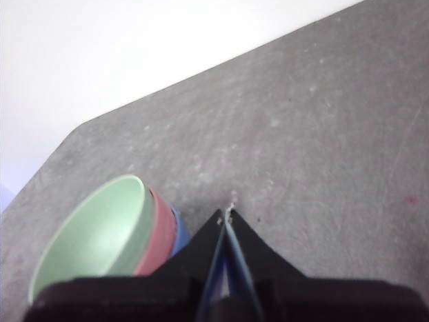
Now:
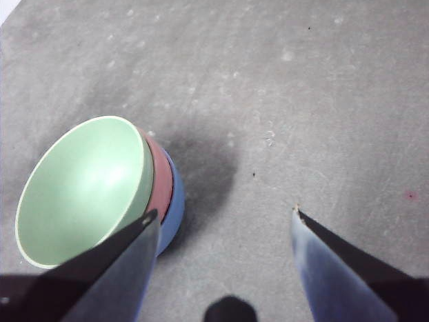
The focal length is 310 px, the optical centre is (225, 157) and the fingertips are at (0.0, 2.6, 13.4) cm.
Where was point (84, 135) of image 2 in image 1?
[98, 203]
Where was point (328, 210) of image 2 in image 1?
[335, 233]
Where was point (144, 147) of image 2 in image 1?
[145, 192]
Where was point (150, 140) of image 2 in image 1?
[153, 189]
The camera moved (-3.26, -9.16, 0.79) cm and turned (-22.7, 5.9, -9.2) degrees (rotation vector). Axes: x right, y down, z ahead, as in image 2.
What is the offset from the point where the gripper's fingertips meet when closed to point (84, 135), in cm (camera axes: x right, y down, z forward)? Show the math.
Same point in image 1: (98, 203)
Lens distortion: small
With the camera's turn undone = (98, 203) rotated by (22.7, -5.9, 9.2) degrees = (58, 52)
Parallax in y = 52 − 135 = -83 px
Pixels from centre = 52 − 157 = -105 px
Depth = (focal length × move down − pixels from centre × move ahead) ÷ parallax = (310 × (-9.16) − (-105) × 0.79) ÷ (-83) = (-2839.6 − (-82.95)) ÷ (-83) = -2756.65 ÷ (-83) = 33.2 cm
Right of the camera ≈ -15.0 cm
Down from the camera ≈ -2.3 cm
From the fingertips = (right, down, depth) − fingertips = (-15.0, -2.3, 33.2) − (0.0, 2.6, 13.4) = (-15.0, -4.9, 19.8) cm
If I closed now, would that point be between the fingertips? no
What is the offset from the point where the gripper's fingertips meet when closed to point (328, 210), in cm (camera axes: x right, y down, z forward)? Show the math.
Same point in image 1: (335, 233)
Lens distortion: small
With the camera's turn undone = (335, 233) rotated by (22.7, -5.9, 9.2) degrees = (295, 122)
Parallax in y = 122 − 210 = -88 px
Pixels from centre = 122 − 157 = -35 px
Depth = (focal length × move down − pixels from centre × move ahead) ÷ parallax = (310 × (-9.16) − (-35) × 0.79) ÷ (-88) = (-2839.6 − (-27.65)) ÷ (-88) = -2811.95 ÷ (-88) = 32.0 cm
Right of the camera = (x − centre x) × depth ÷ focal length = (328 − 225) × 32.0 ÷ 310 = 10.6 cm
Down from the camera = (y − centre y) × depth ÷ focal length = (210 − 157) × 32.0 ÷ 310 = 5.5 cm
From the fingertips = (right, down, depth) − fingertips = (10.6, 5.5, 32.0) − (0.0, 2.6, 13.4) = (10.6, 2.9, 18.6) cm
If I closed now, would that point be between the fingertips? no
